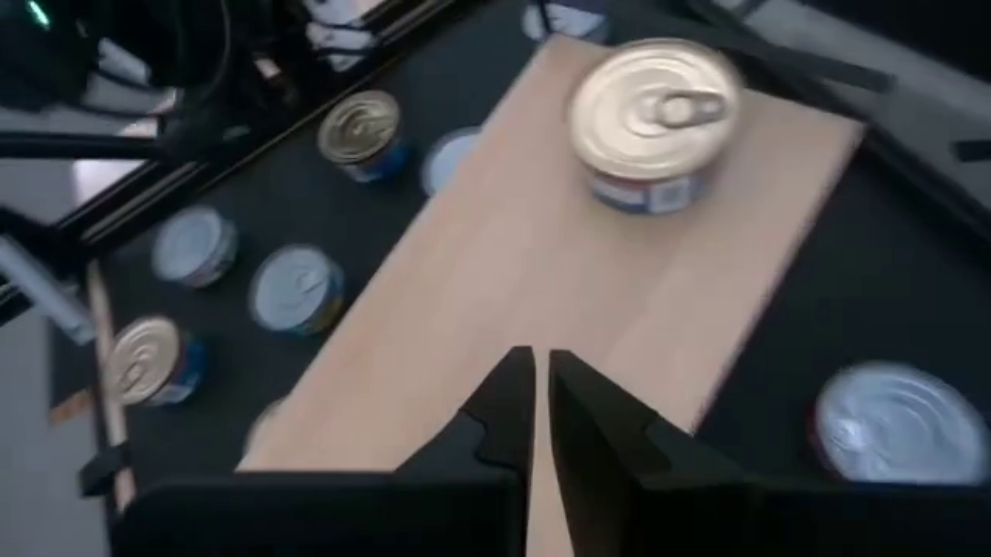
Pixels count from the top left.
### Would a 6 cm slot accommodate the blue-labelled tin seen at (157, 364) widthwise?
Nope.

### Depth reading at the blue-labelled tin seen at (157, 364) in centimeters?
46.7 cm.

